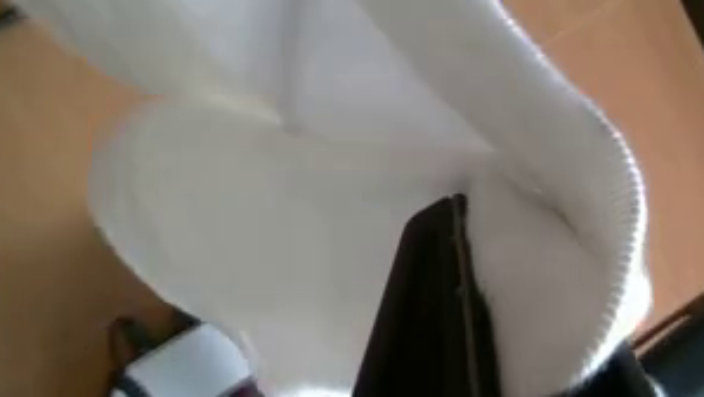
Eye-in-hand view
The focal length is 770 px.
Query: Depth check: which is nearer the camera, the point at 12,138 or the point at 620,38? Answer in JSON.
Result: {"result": "point at 12,138"}
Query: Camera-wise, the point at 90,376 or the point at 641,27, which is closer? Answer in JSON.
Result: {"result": "point at 90,376"}
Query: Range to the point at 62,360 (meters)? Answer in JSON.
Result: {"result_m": 1.20}
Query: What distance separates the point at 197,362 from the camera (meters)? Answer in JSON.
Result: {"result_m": 1.01}
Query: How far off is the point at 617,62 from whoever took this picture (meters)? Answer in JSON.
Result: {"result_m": 1.56}
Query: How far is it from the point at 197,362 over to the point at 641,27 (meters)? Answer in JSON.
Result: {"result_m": 1.14}
